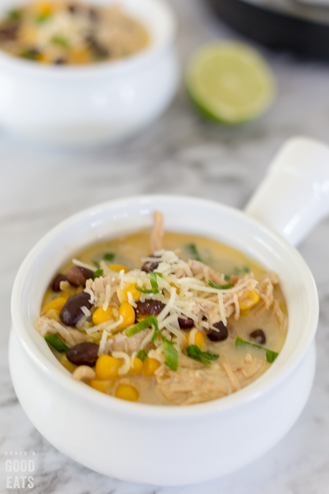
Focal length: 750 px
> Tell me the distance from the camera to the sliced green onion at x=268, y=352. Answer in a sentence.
The depth of the sliced green onion at x=268, y=352 is 27.9 centimeters.
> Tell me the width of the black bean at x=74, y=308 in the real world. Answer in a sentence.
The black bean at x=74, y=308 has a width of 0.8 centimeters.
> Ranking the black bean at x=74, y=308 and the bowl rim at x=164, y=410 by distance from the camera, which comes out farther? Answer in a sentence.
Of the black bean at x=74, y=308 and the bowl rim at x=164, y=410, the more remote from the camera is the black bean.
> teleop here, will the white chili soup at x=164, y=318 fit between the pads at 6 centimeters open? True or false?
false
